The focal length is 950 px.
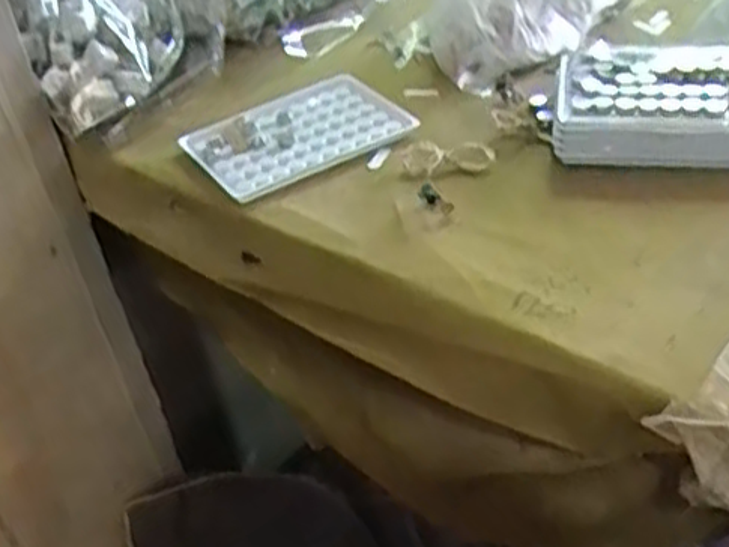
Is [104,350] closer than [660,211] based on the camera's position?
No

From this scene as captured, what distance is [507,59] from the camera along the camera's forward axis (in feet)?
2.076

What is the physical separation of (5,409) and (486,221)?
0.388 m

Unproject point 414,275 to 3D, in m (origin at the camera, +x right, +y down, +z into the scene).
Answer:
(0.025, 0.001, 0.490)

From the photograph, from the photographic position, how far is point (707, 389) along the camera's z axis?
0.398m

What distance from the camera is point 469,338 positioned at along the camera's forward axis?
1.506 feet

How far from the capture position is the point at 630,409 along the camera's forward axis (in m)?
0.412

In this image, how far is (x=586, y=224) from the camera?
50.9 cm

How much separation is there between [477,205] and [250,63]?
0.805ft

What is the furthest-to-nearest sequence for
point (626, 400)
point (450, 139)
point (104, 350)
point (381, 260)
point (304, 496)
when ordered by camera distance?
point (304, 496) > point (104, 350) > point (450, 139) > point (381, 260) > point (626, 400)

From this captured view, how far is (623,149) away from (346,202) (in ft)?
0.519

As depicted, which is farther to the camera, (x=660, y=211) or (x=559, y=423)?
(x=660, y=211)

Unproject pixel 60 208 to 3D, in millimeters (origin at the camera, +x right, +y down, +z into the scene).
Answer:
(-214, -46, 663)

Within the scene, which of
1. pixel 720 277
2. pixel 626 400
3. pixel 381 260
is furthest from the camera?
pixel 381 260

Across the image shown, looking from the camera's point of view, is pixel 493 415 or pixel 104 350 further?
pixel 104 350

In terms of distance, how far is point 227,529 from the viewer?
81.6 centimetres

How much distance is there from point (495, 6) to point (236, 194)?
0.226 m

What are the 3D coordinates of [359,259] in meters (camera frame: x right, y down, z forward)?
(-0.002, -0.008, 0.508)

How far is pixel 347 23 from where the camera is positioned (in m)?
0.737

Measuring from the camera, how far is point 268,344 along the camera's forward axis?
2.124ft

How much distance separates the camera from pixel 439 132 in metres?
0.585

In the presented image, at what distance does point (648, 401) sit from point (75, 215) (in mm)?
424

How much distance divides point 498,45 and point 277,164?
172mm
